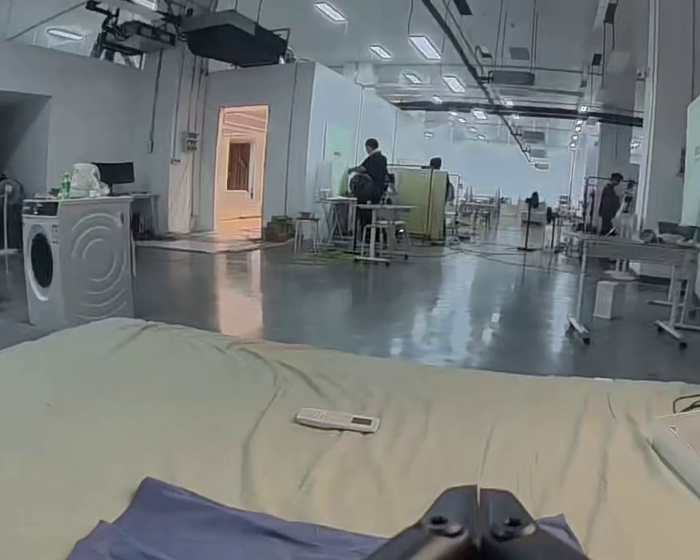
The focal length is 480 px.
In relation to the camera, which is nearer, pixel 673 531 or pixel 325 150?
pixel 673 531

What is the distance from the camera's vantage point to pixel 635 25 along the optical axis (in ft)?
18.524

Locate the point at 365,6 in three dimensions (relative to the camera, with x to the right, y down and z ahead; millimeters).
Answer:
(37, -4541, 7196)

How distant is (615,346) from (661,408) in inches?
90.39

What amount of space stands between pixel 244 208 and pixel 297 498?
787.1 cm

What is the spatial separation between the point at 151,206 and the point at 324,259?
11.292ft

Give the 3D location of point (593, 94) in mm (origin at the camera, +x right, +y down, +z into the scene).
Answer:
(3718, -3043, 6522)

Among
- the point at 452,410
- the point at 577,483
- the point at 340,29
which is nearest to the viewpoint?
the point at 577,483

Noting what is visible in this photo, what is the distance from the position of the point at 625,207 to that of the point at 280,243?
17.339ft

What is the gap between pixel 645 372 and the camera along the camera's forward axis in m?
2.340

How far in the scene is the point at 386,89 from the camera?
25.559 feet

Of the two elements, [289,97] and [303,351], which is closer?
[303,351]

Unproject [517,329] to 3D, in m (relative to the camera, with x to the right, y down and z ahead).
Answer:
(1.228, 0.369, 3.365)

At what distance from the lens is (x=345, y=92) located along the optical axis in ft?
25.352

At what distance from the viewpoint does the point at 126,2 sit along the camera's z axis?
19.354 feet

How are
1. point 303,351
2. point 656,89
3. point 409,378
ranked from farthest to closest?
point 656,89, point 303,351, point 409,378

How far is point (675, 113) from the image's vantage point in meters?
4.731

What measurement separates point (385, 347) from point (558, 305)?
1.975 m

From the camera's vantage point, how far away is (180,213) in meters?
7.919

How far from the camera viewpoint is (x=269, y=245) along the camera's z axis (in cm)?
733.5

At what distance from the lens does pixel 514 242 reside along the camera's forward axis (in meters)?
6.686

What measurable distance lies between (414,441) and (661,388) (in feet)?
2.232

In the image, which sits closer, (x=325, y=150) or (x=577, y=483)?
(x=577, y=483)
